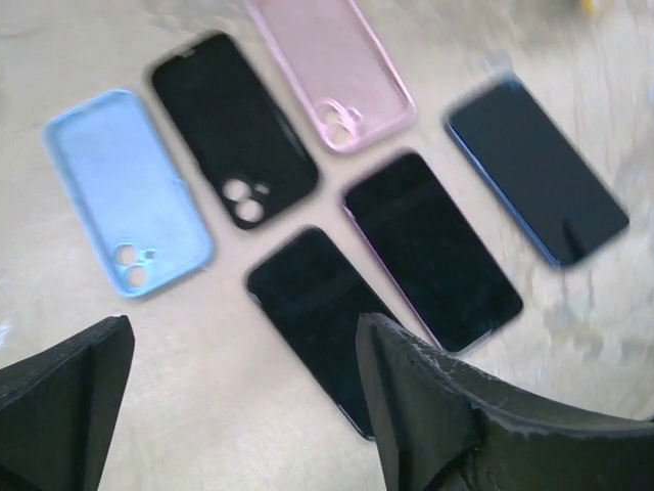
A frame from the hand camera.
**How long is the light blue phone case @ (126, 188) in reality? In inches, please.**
6.0 inches.

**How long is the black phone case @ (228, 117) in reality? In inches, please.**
5.9 inches.

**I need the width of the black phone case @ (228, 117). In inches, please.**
2.9 inches.

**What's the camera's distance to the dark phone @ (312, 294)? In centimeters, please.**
31.5 centimeters.

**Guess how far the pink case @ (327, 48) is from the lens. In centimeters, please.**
34.3 centimeters.

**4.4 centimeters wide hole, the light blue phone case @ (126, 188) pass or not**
No.

